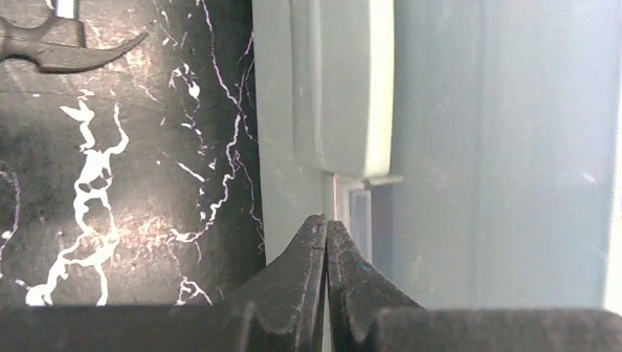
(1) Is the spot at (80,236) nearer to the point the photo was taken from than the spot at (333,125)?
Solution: No.
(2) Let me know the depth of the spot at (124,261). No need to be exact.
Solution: Around 24 cm.
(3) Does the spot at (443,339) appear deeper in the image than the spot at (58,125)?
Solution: No.
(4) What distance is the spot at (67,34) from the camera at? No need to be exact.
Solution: Around 20 cm.
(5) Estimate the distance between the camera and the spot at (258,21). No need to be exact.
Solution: Around 25 cm.
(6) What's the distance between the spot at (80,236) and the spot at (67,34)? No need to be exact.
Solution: Around 10 cm.
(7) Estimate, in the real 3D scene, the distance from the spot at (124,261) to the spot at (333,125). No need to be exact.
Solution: Around 15 cm.
